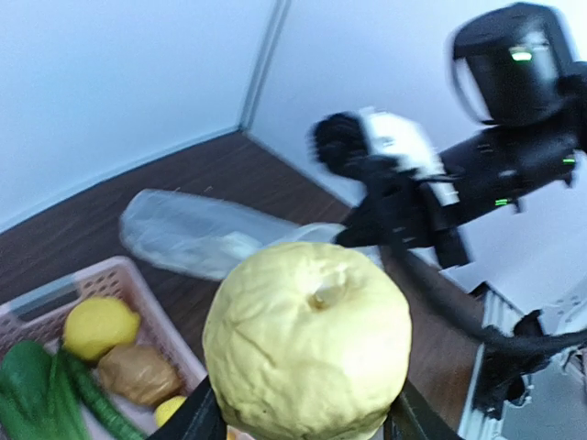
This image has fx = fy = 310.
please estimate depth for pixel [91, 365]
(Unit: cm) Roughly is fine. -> 26cm
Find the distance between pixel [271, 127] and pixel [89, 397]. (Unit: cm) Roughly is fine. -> 68cm
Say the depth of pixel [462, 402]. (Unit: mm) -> 387mm
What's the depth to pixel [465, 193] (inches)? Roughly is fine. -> 7in
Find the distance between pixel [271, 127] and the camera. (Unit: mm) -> 738mm
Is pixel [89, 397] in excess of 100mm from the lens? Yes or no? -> yes
